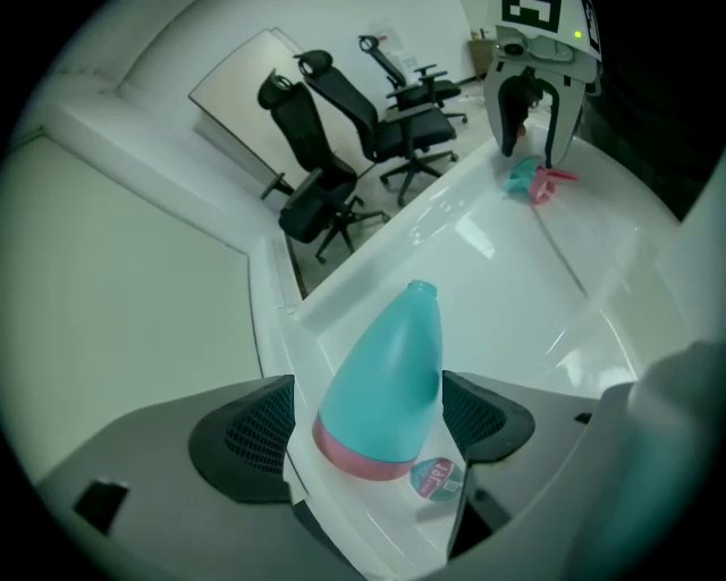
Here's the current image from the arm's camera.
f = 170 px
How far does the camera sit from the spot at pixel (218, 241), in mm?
Around 1044 mm.

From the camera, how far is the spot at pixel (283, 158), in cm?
Maybe 128.7 cm.

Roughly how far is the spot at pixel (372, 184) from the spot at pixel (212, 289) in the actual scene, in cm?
It's about 162.7 cm.

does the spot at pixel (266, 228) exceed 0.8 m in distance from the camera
yes

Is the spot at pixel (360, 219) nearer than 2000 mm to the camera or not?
yes

